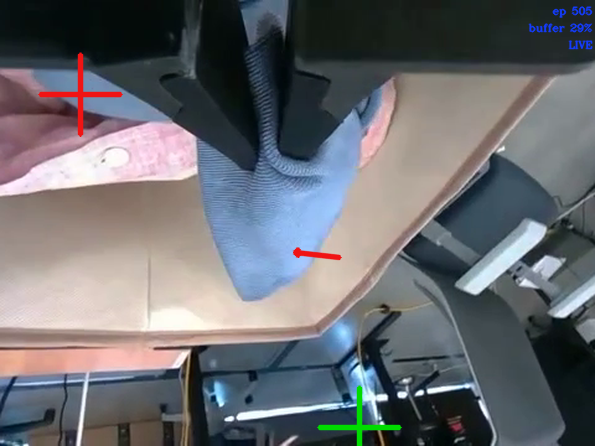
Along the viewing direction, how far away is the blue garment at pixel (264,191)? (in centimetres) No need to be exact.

10cm.

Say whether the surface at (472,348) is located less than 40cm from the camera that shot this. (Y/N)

N.

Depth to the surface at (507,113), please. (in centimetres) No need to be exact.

23cm.

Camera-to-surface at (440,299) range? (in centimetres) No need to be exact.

118cm.

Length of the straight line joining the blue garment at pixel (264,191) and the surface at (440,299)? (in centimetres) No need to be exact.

119cm.

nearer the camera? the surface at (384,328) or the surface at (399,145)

The surface at (399,145).

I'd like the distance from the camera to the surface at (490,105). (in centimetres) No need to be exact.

24cm.

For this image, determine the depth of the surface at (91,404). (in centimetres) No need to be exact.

250cm.

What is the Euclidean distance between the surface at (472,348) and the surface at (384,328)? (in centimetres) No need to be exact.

168cm.

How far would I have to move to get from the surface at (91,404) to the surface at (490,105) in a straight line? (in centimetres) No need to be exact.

289cm.

